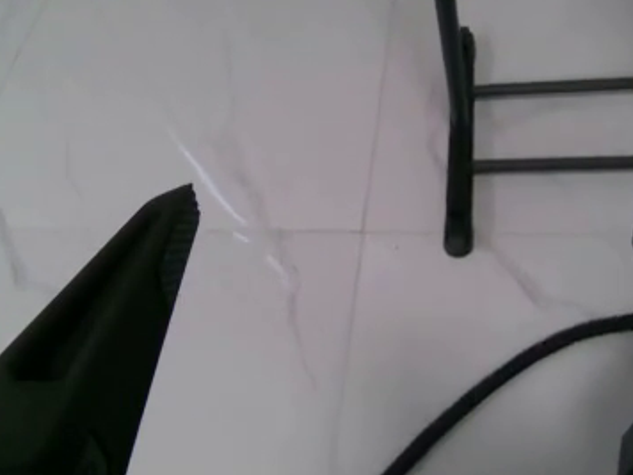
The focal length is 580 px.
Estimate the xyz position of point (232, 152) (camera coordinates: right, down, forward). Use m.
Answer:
(-0.135, -0.140, 0.966)

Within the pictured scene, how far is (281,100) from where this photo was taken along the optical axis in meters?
0.992

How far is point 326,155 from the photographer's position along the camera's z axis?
3.018ft

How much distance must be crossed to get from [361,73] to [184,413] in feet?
1.958

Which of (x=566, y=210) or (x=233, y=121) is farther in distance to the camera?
(x=233, y=121)

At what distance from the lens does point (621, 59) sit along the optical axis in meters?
0.858

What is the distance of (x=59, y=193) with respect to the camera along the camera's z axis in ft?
3.298

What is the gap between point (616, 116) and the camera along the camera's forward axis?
2.674 ft

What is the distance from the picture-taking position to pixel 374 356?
77.0 centimetres

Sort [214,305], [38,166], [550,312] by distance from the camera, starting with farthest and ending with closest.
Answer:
[38,166] > [214,305] > [550,312]

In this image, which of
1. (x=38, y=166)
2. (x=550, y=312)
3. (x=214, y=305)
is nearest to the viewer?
(x=550, y=312)

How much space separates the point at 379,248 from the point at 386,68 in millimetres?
334

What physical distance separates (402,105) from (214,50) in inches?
15.11

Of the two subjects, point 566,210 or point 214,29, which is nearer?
point 566,210

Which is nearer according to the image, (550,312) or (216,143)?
(550,312)

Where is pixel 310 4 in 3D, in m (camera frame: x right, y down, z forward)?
(-0.010, -0.436, 1.079)

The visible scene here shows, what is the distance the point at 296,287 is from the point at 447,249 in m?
0.219

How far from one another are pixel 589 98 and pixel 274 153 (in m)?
0.496

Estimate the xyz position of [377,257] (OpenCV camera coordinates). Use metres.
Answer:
(0.089, 0.028, 0.826)

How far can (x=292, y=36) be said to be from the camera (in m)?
1.054

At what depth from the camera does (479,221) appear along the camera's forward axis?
2.657 feet

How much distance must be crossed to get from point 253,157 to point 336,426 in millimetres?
440

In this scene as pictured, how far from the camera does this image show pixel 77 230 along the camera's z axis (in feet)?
3.155
